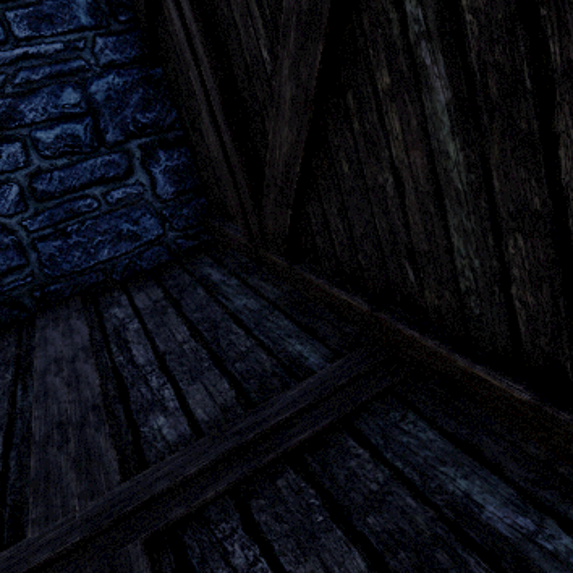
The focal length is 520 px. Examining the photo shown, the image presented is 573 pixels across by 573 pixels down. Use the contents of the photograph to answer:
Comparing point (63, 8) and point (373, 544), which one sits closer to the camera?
point (373, 544)

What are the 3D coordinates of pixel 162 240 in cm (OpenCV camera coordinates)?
(-104, -44, 463)

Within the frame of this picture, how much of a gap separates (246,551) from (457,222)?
1189 mm

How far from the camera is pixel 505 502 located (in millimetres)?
1572

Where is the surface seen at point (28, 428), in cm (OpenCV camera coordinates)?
(-121, 64, 282)

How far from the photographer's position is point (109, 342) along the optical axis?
3472mm

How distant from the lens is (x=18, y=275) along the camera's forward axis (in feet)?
14.1

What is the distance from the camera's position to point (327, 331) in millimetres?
2750

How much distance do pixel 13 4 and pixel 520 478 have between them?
14.1ft

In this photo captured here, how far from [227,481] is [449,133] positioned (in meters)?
1.42

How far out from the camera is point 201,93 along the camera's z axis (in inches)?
124

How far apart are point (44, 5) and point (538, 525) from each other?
14.3ft

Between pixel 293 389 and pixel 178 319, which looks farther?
pixel 178 319

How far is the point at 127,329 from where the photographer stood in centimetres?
357

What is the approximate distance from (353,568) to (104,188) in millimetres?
3576

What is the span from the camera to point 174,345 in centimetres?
315

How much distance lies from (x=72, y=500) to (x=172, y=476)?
379 mm

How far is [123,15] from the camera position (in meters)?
3.99

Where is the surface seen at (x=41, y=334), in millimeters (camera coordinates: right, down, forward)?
(-1614, 270, 3846)

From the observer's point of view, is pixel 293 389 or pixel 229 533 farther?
pixel 293 389

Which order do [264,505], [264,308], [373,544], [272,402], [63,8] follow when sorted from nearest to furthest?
[373,544]
[264,505]
[272,402]
[264,308]
[63,8]

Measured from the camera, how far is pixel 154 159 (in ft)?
14.4

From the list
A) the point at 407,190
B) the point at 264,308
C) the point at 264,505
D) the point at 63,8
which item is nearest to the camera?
the point at 407,190
